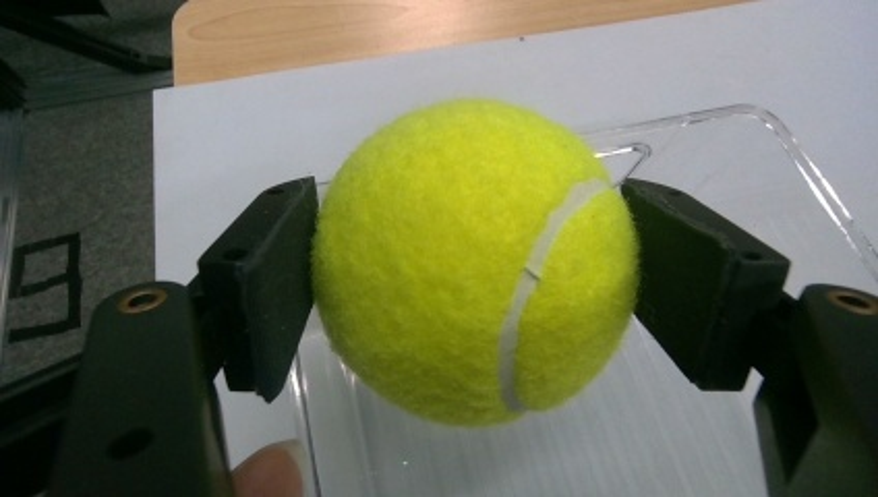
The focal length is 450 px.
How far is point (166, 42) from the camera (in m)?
1.124
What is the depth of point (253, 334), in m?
0.077
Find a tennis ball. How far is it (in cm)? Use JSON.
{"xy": [473, 264], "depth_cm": 7.8}
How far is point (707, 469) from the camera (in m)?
0.161
